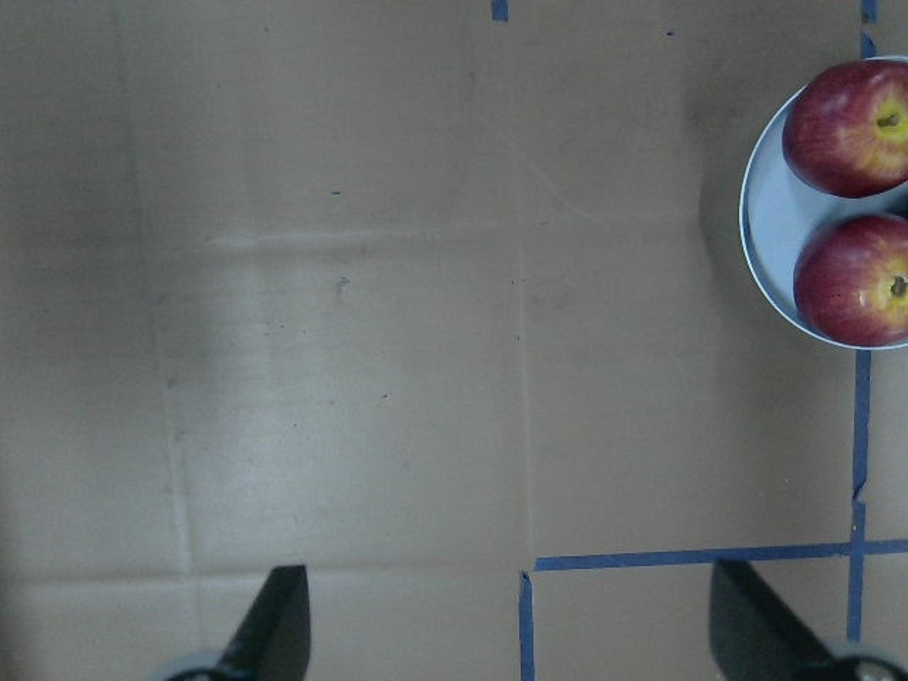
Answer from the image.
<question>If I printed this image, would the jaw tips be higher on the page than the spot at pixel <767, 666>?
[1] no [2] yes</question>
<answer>[2] yes</answer>
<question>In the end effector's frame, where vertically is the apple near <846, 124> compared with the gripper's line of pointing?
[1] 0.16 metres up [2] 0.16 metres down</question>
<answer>[1] 0.16 metres up</answer>
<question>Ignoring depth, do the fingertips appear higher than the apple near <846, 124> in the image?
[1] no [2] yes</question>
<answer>[1] no</answer>
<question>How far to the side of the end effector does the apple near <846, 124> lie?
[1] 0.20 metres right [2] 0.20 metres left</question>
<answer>[1] 0.20 metres right</answer>
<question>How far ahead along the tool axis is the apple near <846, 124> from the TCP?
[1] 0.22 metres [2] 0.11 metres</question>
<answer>[1] 0.22 metres</answer>
